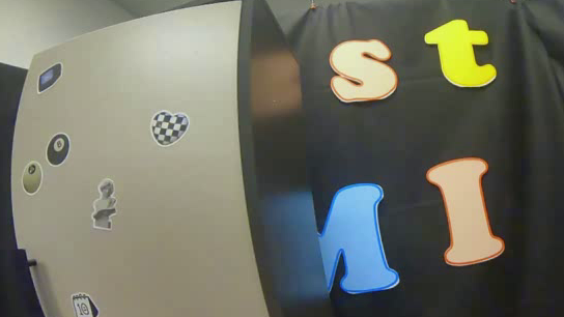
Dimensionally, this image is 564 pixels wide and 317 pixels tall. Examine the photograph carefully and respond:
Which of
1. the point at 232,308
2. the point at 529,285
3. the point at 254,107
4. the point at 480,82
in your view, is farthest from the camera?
the point at 480,82

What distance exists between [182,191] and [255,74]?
18.5 centimetres

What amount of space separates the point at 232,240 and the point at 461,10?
1.081 m

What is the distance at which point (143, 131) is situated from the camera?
0.392 m

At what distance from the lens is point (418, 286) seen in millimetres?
719

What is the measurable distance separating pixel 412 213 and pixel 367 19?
27.44 inches

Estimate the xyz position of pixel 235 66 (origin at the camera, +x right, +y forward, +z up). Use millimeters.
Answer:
(-64, 403, 130)

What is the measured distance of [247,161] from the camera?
1.233ft

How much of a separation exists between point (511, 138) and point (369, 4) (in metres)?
0.664

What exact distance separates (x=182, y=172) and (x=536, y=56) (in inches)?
38.78

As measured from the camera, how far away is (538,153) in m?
0.664

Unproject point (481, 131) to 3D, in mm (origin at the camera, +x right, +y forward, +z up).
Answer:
(528, 774, 102)

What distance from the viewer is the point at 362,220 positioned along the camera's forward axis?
78.5 centimetres

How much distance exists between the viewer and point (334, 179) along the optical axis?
0.823 m

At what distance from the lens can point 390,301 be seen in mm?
725

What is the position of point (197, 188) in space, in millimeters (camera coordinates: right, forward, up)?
(-99, 375, -35)

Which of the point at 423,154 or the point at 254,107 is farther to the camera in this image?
the point at 423,154

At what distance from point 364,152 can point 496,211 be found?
15.34 inches

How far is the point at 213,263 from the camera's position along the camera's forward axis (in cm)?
35.5

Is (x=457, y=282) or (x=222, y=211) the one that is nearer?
(x=222, y=211)

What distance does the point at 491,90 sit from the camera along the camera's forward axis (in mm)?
801

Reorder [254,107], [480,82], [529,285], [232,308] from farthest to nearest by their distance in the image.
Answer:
1. [480,82]
2. [529,285]
3. [254,107]
4. [232,308]
